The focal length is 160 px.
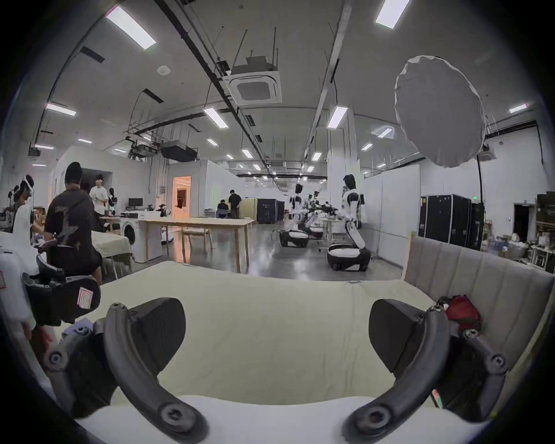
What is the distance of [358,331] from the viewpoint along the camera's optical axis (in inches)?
20.67

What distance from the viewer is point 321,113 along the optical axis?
571.4 cm

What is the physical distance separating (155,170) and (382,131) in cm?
1077.5

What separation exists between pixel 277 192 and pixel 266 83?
20.332 ft

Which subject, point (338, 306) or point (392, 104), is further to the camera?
point (392, 104)

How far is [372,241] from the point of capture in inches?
125.09

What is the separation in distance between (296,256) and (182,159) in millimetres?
6636

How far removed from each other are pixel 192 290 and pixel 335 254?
210.9 centimetres

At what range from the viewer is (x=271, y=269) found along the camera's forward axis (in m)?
2.531

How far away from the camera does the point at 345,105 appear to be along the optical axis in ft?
15.858

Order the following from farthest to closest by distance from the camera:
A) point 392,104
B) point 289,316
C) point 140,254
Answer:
point 392,104
point 140,254
point 289,316

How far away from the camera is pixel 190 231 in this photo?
9.661 ft

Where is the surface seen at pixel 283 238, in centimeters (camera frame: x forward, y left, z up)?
(390.4, -13.3, -39.3)

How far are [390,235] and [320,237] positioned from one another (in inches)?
95.24

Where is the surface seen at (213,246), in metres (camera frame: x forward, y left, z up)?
(3.796, 1.579, -0.587)

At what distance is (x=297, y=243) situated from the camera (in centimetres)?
385.7

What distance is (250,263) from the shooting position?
2.783 meters

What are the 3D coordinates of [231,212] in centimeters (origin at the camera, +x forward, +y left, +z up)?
(635.4, 182.7, 38.2)

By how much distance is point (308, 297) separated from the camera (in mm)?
851

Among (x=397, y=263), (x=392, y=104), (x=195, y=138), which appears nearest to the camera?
(x=397, y=263)

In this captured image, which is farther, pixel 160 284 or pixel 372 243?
pixel 372 243

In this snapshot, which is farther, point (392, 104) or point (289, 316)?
point (392, 104)

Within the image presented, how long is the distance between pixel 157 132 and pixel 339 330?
8.810 meters
